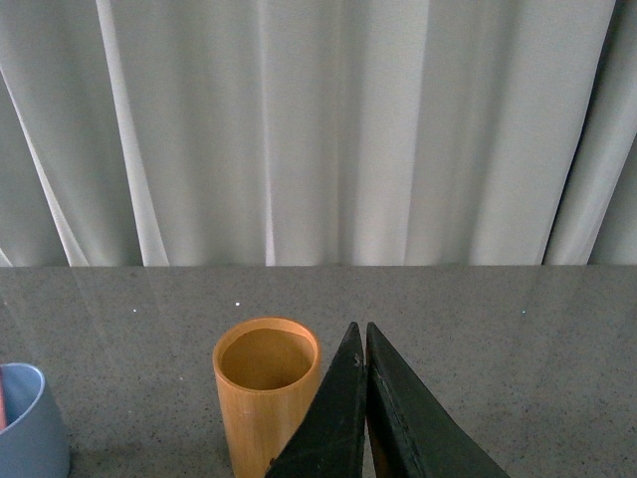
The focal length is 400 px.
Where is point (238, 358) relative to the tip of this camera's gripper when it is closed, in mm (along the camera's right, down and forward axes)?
(-75, 73, 228)

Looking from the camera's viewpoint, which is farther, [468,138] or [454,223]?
[454,223]

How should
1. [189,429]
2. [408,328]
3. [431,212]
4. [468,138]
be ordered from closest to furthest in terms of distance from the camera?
[189,429]
[408,328]
[468,138]
[431,212]

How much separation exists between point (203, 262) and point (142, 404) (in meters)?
0.280

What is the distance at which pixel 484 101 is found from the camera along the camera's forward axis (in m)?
0.541

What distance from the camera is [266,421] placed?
0.924 feet

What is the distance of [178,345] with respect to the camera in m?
0.495

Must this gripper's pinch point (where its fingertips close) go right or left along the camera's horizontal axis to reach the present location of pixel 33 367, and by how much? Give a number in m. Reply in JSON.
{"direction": "left", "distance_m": 0.241}

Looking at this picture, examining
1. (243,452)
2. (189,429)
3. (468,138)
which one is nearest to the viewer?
(243,452)

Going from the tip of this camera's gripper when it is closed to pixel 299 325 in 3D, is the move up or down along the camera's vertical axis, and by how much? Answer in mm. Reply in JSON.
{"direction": "down", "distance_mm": 44}

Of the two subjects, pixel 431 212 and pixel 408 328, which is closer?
pixel 408 328

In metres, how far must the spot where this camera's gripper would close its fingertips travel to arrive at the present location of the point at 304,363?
0.252

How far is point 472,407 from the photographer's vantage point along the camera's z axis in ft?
1.357

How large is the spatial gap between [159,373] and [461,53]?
21.22 inches

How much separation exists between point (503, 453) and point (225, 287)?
414mm

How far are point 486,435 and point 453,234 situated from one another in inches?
13.30

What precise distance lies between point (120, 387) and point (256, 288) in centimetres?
22.6

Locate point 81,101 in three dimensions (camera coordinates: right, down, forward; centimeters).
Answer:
(-32.3, -19.4, 53.3)

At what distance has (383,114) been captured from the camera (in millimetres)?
532

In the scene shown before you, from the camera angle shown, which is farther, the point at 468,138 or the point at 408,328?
the point at 468,138

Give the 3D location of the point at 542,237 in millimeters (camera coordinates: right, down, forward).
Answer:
(363, -11, 639)

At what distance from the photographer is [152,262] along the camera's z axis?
25.55 inches

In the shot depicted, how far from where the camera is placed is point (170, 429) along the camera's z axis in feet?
1.286

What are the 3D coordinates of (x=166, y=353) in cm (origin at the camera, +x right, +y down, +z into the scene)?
(-18.7, 13.3, 48.3)

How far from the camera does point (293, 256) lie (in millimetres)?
648

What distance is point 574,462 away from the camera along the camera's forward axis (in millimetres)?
362

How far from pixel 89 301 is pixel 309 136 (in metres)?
0.397
